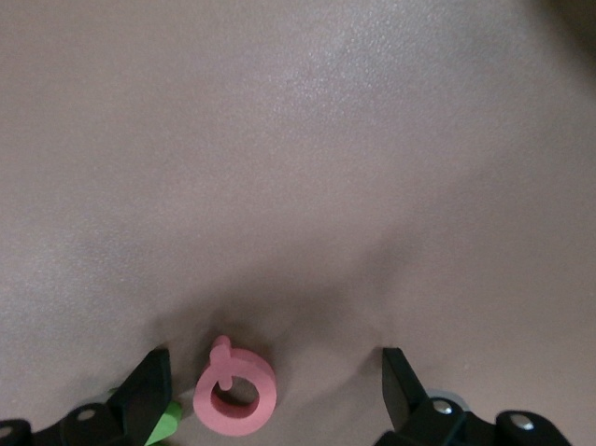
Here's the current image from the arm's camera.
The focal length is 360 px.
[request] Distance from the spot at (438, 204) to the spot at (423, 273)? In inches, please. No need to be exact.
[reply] ~1 inch
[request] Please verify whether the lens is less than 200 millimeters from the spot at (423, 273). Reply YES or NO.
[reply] YES.
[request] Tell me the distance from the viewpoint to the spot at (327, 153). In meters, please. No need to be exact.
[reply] The depth is 0.14 meters.
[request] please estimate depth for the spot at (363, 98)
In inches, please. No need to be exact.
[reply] It's 5 inches away.
